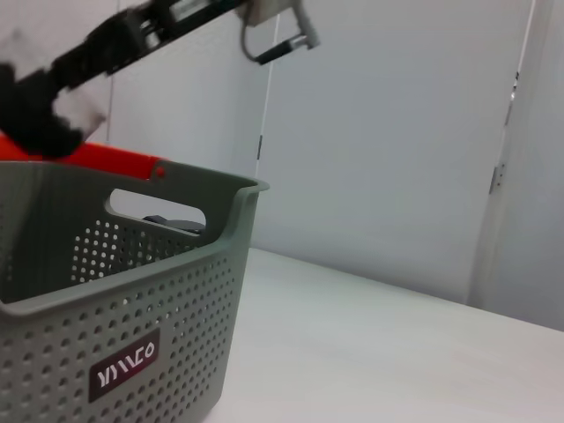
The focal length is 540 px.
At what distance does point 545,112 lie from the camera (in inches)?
32.11

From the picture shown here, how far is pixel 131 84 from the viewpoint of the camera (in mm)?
638

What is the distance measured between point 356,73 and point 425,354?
18.94 inches

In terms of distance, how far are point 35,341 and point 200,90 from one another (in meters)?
0.580

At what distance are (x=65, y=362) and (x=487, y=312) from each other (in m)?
0.725

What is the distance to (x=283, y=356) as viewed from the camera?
0.579 metres

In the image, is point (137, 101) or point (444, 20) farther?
point (444, 20)

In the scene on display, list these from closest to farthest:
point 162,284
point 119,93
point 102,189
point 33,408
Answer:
point 33,408 < point 162,284 < point 102,189 < point 119,93

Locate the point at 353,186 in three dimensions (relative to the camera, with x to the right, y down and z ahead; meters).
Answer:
(0.134, -0.050, 0.929)

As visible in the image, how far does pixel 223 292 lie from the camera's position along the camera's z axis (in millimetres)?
404

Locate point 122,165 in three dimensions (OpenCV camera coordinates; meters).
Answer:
(-0.148, -0.048, 0.518)

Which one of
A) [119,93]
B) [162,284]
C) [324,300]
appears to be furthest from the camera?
[324,300]

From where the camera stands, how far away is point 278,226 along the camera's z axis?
98.8 centimetres

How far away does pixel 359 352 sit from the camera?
2.028 feet

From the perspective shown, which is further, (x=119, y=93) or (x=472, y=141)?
(x=472, y=141)

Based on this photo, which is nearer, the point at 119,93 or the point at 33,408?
the point at 33,408

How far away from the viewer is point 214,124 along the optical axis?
0.826 meters

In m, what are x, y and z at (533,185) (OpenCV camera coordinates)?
(0.396, -0.046, 0.835)

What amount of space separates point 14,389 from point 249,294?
524mm

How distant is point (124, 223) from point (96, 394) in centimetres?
25.1

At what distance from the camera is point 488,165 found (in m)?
0.850

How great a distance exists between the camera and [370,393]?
0.530 metres

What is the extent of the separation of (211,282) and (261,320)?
30.2cm
